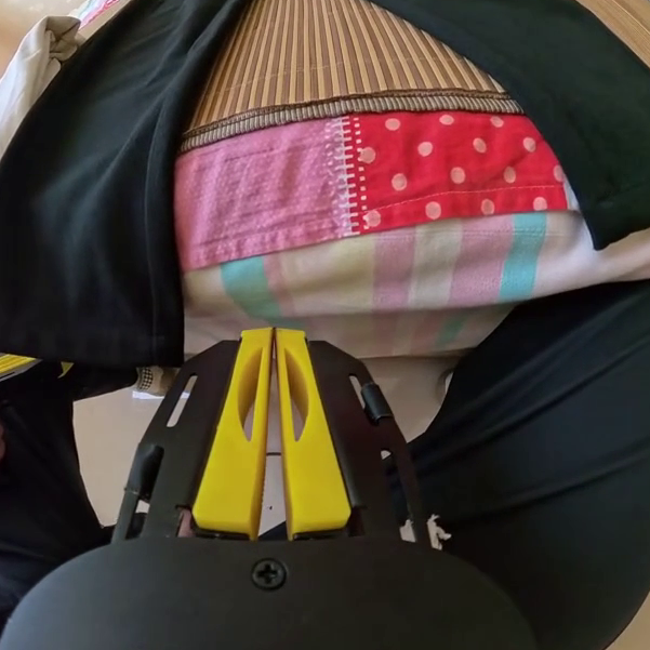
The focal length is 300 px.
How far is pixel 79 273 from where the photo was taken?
164 millimetres

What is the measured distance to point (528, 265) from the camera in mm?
146

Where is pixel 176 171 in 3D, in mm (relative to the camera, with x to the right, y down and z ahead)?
(-84, -93, 152)

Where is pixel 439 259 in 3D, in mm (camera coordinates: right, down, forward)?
(61, -34, 154)

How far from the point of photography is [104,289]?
165 millimetres

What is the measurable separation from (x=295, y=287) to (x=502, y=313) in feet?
0.542

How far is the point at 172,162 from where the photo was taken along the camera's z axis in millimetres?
151

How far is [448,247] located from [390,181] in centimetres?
4.3

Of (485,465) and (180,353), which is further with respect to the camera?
(180,353)

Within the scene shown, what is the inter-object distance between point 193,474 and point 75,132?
0.333 meters

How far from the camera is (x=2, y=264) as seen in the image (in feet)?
0.502

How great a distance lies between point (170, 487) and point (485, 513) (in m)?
0.133

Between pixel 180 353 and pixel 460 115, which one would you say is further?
pixel 180 353

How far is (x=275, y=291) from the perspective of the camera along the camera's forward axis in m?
0.182

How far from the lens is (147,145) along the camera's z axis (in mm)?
152

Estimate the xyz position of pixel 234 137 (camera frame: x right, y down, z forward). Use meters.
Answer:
(-0.047, -0.106, 0.148)

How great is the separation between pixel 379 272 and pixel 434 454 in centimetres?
10.7

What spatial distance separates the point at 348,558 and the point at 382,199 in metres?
0.144

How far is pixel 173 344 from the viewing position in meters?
0.177

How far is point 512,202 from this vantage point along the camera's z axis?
0.435 ft
